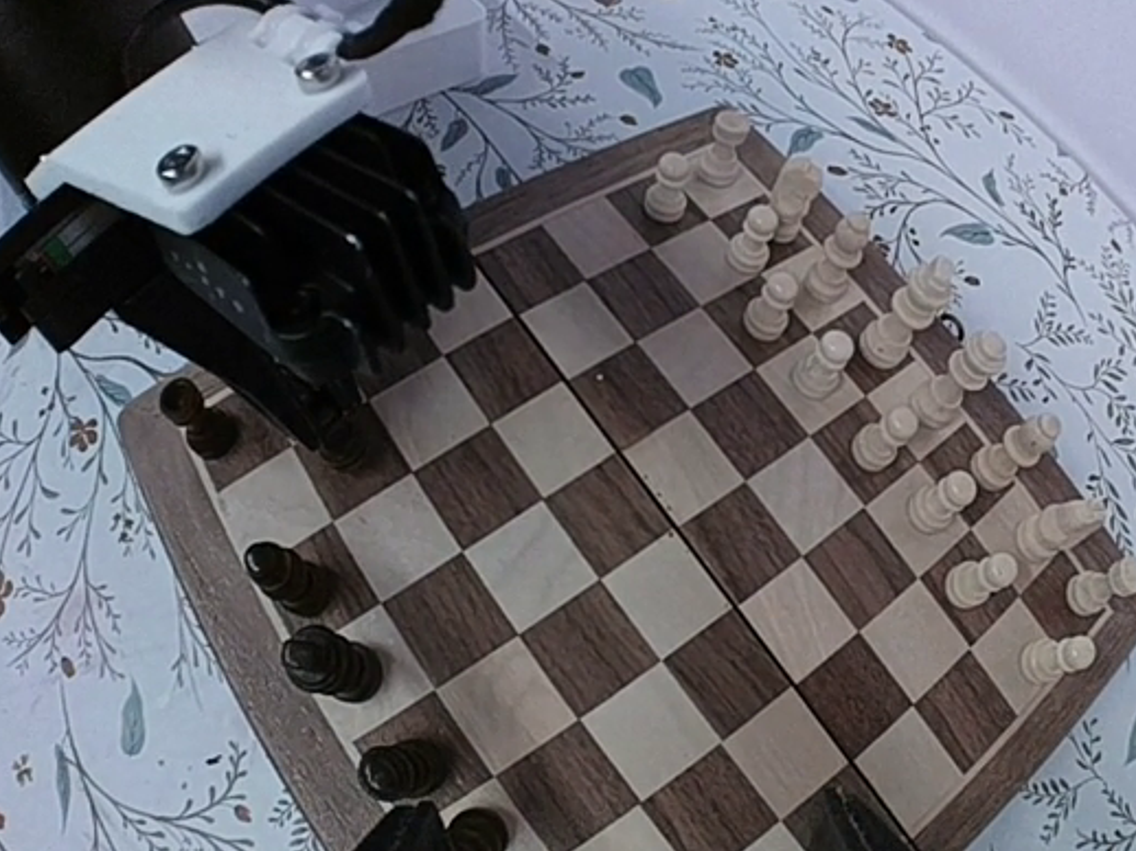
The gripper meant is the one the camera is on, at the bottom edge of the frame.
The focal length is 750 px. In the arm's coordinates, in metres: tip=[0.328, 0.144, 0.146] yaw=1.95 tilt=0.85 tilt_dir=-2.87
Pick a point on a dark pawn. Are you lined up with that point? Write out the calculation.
Dark pawn: at (327, 663)
Spot straight below the gripper: (578, 796)
Error right in the image: about -0.060 m
Error up in the image: about 0.030 m
Image right, in the arm's axes = (cos(yaw), sin(yaw)) = (cos(1.95), sin(1.95)) = (-0.370, 0.929)
Image up, in the arm's axes = (-sin(yaw), cos(yaw)) = (-0.929, -0.370)
Move = error right * image right + error up * image up = -0.060 * (-0.370, 0.929) + 0.030 * (-0.929, -0.370) = (-0.006, -0.067) m
Goal = tip + move = (0.328, 0.144) + (-0.006, -0.067) = (0.322, 0.077) m
Length of the move = sqrt((-0.006)^2 + (-0.067)^2) = 0.067 m
Lined up (within 0.02 m)? 0.067 >= 0.02, so no
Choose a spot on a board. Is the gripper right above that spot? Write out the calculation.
Board: at (628, 580)
Spot straight below the gripper: (578, 796)
Error right in the image: about 0.016 m
Error up in the image: about 0.064 m
Image right, in the arm's axes = (cos(yaw), sin(yaw)) = (cos(1.95), sin(1.95)) = (-0.370, 0.929)
Image up, in the arm's axes = (-sin(yaw), cos(yaw)) = (-0.929, -0.370)
Move = error right * image right + error up * image up = 0.016 * (-0.370, 0.929) + 0.064 * (-0.929, -0.370) = (-0.065, -0.009) m
Goal = tip + move = (0.328, 0.144) + (-0.065, -0.009) = (0.263, 0.135) m
Length of the move = sqrt((-0.065)^2 + (-0.009)^2) = 0.066 m
Lined up (within 0.02 m)? 0.066 >= 0.02, so no
